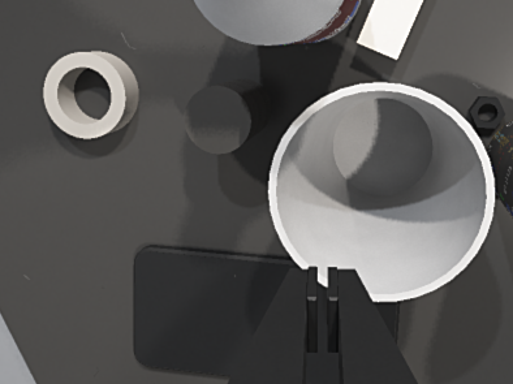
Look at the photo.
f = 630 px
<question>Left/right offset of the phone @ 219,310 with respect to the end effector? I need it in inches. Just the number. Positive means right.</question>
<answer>-2</answer>
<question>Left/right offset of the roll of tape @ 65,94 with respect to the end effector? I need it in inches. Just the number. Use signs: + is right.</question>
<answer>-6</answer>
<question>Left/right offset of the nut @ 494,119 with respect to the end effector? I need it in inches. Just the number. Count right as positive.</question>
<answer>4</answer>
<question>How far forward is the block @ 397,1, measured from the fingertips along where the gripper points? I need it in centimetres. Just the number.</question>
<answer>20</answer>
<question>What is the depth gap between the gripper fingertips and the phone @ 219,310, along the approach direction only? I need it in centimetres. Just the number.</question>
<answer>20</answer>
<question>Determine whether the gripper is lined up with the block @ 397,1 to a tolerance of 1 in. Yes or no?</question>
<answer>No</answer>
